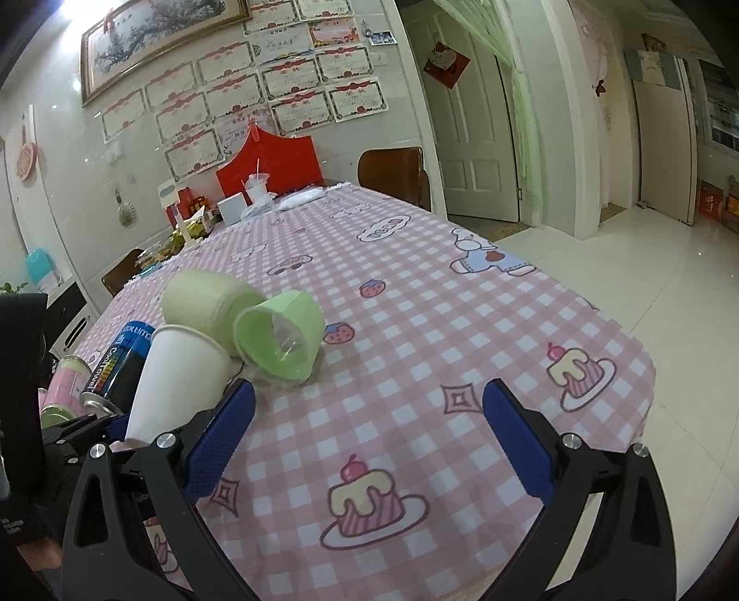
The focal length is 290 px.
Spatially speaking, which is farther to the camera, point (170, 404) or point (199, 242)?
point (199, 242)

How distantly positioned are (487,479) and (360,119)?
1.463 metres

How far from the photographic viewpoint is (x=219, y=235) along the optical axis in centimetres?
75.8

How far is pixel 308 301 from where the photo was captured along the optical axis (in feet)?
0.675

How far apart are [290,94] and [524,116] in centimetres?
151.8

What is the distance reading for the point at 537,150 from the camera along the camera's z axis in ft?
5.141

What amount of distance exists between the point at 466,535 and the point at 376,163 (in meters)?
1.007

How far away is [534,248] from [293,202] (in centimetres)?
163.2

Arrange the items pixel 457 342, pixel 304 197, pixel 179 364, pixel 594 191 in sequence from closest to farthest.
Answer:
pixel 179 364 < pixel 457 342 < pixel 304 197 < pixel 594 191

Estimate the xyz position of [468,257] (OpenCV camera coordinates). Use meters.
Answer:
(0.106, -0.047, 0.286)

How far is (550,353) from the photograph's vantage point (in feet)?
0.524

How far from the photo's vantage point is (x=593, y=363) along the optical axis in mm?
140

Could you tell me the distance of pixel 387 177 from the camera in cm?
83.4

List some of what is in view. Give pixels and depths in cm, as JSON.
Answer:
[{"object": "pink checked tablecloth", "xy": [416, 301], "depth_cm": 24.8}]

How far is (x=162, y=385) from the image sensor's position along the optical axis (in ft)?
0.467

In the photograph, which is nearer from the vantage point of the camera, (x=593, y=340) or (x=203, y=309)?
(x=593, y=340)

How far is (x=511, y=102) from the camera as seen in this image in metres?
1.451

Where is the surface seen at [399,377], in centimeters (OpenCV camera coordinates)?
(2.1, 4.9, 18.2)
